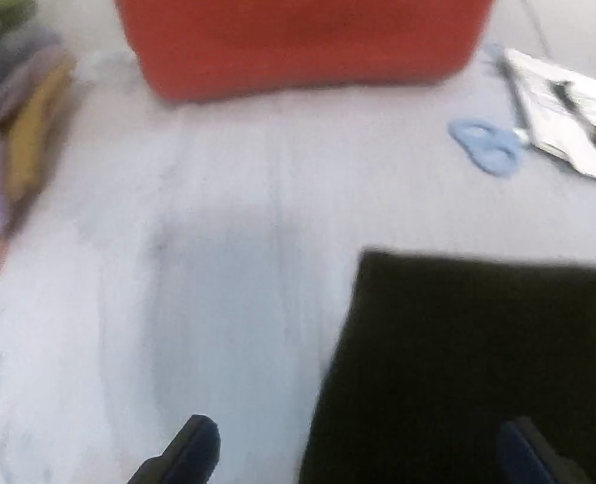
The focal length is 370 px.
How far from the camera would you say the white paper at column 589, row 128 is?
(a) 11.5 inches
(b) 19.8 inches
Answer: (a) 11.5 inches
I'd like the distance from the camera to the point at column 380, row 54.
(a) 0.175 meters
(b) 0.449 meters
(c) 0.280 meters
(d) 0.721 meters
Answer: (c) 0.280 meters
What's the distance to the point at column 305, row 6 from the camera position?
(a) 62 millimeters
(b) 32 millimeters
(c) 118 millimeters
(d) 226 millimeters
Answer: (d) 226 millimeters
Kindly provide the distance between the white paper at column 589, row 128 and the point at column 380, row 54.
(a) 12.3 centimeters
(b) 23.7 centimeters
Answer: (b) 23.7 centimeters
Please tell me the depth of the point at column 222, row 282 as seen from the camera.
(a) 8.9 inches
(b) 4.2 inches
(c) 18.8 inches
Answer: (a) 8.9 inches
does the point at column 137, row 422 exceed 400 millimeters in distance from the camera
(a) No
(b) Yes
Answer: (a) No
